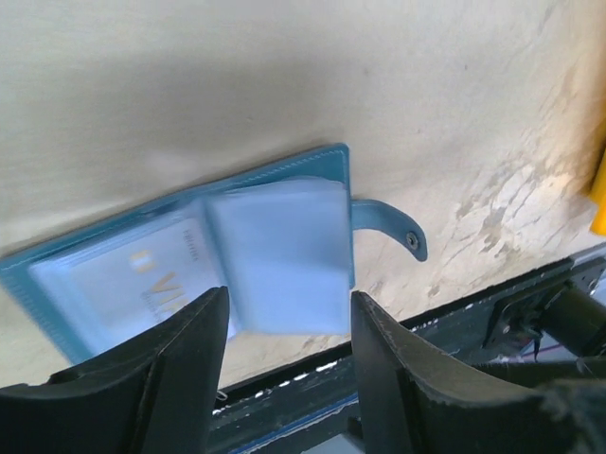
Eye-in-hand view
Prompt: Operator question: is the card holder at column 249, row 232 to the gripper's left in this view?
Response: Yes.

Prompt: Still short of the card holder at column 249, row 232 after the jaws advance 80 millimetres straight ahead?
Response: No.

